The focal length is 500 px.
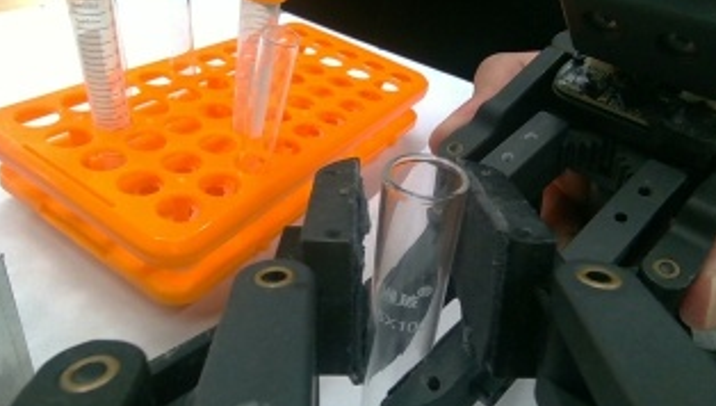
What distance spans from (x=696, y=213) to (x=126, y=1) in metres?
0.511

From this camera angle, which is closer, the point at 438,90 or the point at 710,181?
the point at 710,181

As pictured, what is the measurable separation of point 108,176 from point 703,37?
0.204 meters

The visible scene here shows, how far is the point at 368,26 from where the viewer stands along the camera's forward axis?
1.175 m

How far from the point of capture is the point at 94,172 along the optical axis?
0.201 m

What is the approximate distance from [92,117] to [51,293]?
8.0 cm

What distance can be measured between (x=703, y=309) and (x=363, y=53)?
0.955ft

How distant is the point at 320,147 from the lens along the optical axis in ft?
0.824

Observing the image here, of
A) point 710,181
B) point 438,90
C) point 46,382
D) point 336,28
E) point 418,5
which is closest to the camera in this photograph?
point 46,382

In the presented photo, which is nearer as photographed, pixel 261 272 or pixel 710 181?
pixel 261 272

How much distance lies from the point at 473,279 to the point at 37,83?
355 millimetres

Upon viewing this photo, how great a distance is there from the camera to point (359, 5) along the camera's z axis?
1164mm

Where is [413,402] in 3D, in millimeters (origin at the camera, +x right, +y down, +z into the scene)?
(11, 38, 96)

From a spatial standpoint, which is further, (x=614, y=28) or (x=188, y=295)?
(x=188, y=295)

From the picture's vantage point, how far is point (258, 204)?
0.695 feet

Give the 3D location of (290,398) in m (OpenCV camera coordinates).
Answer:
(-0.007, 0.020, 0.051)

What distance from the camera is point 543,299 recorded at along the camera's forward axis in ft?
0.247

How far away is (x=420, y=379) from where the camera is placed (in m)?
0.098

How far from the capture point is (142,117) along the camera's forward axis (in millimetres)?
240

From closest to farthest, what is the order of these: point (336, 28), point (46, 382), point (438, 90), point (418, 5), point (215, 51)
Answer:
point (46, 382) < point (215, 51) < point (438, 90) < point (418, 5) < point (336, 28)

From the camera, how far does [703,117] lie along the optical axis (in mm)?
132

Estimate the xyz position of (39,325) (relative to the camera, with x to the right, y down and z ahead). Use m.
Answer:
(-0.127, 0.049, 0.197)

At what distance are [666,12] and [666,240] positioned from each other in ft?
0.181
